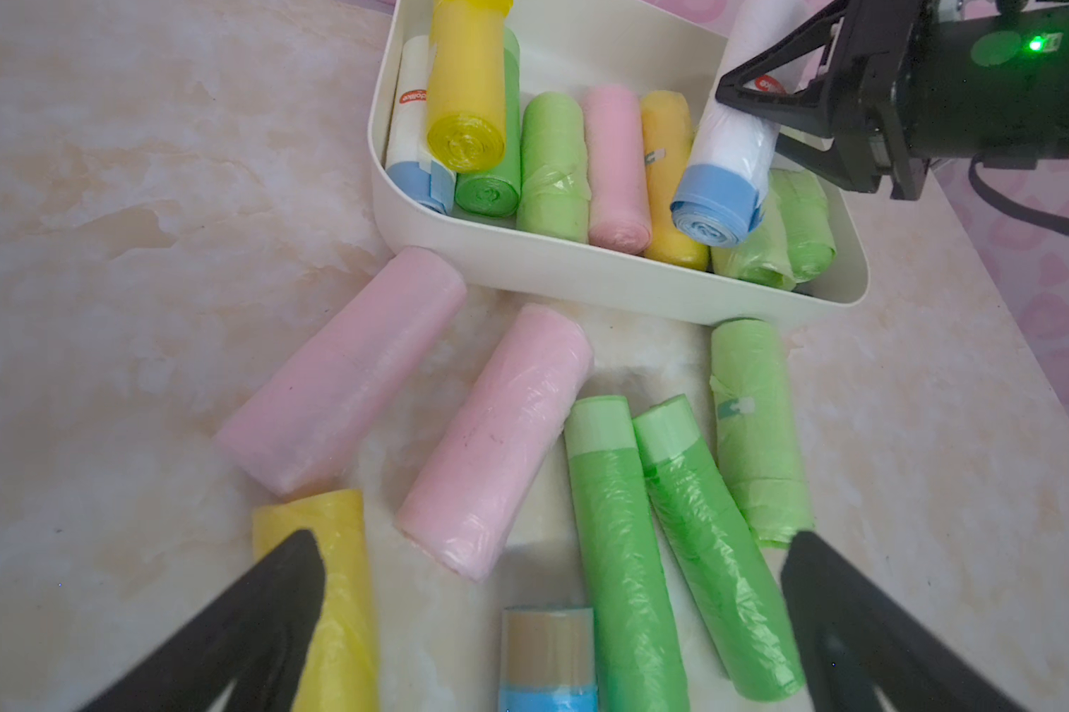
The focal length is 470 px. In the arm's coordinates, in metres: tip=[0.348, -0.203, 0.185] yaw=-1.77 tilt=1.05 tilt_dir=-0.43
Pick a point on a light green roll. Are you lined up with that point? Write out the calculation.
Light green roll: pixel (724, 569)
Going straight down, the gripper lands at: (420, 576)
Error right in the picture: about 0.156 m
Error up in the picture: about 0.003 m
Picture right, in the arm's axes = (cos(yaw), sin(yaw)) = (cos(-1.77), sin(-1.77)) = (-0.198, -0.980)
Picture up, in the arm's axes = (-sin(yaw), cos(yaw)) = (0.980, -0.198)
Move = error right * picture right + error up * picture up = 0.156 * (-0.198, -0.980) + 0.003 * (0.980, -0.198) = (-0.028, -0.153) m
New position = tip + move = (0.348, -0.203) + (-0.028, -0.153) = (0.320, -0.356) m
Distance to move = sqrt((-0.028)^2 + (-0.153)^2) = 0.156 m
Lined up (within 0.02 m)? 0.156 >= 0.02, so no
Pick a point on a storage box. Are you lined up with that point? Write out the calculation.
Storage box: pixel (597, 37)
Going straight down, the gripper lands at: (420, 576)
Error right in the picture: about 0.093 m
Error up in the picture: about 0.390 m
Picture right, in the arm's axes = (cos(yaw), sin(yaw)) = (cos(-1.77), sin(-1.77)) = (-0.198, -0.980)
Picture up, in the arm's axes = (-sin(yaw), cos(yaw)) = (0.980, -0.198)
Move = error right * picture right + error up * picture up = 0.093 * (-0.198, -0.980) + 0.390 * (0.980, -0.198) = (0.364, -0.168) m
New position = tip + move = (0.348, -0.203) + (0.364, -0.168) = (0.712, -0.371) m
Distance to move = sqrt(0.364^2 + (-0.168)^2) = 0.401 m
Lined up (within 0.02 m)? 0.401 >= 0.02, so no
